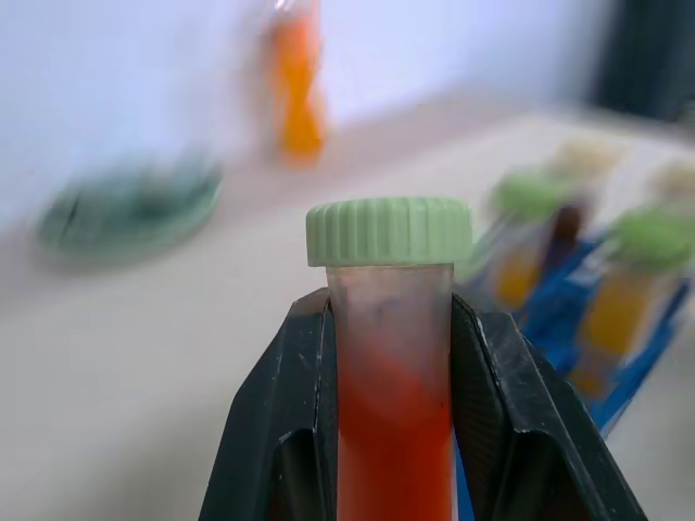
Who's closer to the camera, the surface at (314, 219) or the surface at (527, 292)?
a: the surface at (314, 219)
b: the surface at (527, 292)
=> a
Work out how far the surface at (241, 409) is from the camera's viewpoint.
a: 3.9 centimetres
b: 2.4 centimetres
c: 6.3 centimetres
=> c
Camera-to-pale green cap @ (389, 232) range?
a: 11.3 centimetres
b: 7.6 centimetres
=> b
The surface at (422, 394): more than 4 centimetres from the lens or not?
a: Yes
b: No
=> a
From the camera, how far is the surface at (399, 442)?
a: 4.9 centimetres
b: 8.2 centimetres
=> b
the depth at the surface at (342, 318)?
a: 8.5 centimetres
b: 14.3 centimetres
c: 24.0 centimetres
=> a
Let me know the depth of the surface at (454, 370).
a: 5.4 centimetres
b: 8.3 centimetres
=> b
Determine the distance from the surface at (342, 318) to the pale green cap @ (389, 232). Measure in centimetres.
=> 2.1 centimetres
